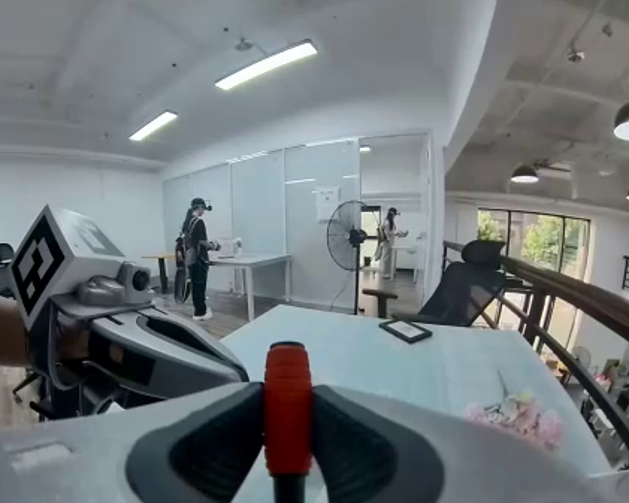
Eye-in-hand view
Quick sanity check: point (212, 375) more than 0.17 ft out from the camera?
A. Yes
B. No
A
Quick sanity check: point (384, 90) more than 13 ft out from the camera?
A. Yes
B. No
B
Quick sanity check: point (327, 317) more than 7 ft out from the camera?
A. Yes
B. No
B
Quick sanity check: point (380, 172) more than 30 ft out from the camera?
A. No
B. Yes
A
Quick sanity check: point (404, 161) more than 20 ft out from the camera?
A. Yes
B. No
B
